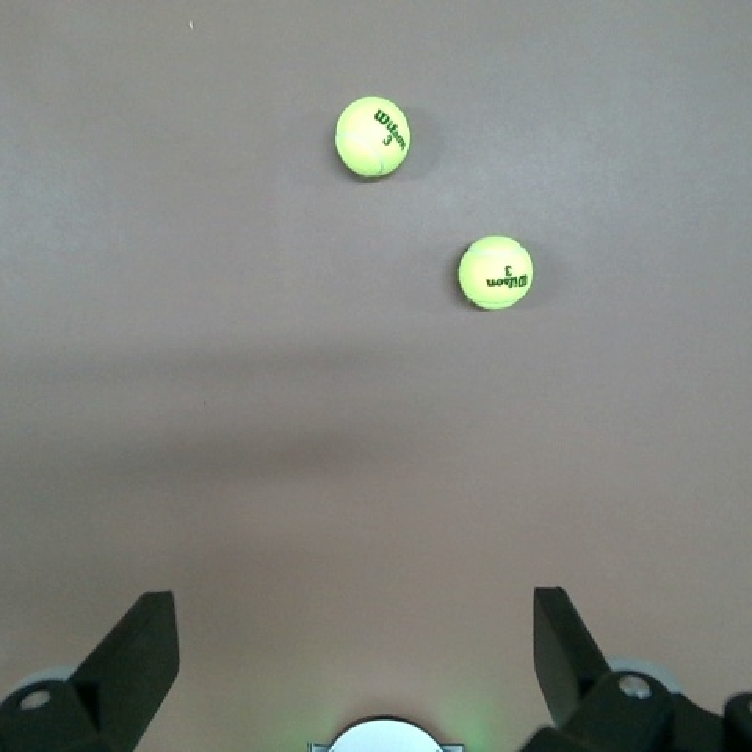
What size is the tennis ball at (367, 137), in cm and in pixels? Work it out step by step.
True size: about 6.5 cm
Edge pixels: (336, 137), (409, 137)
Size in the image = 409 - 336 = 73 px
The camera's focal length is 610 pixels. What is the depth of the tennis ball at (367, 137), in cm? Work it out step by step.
Depth = focal length * true size / size in the image = 610 * 6.5 / 73 = 54.3 cm
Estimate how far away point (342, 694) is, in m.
0.712
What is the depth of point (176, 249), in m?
0.609
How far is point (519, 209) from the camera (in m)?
0.595
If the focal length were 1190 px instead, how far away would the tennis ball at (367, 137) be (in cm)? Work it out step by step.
Depth = focal length * true size / size in the image = 1190 * 6.5 / 73 = 106.0 cm
